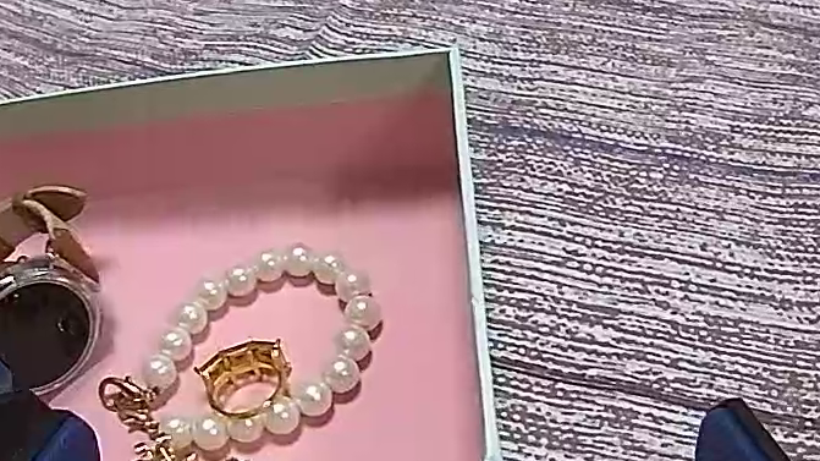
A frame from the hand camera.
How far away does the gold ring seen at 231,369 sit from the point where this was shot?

190 mm

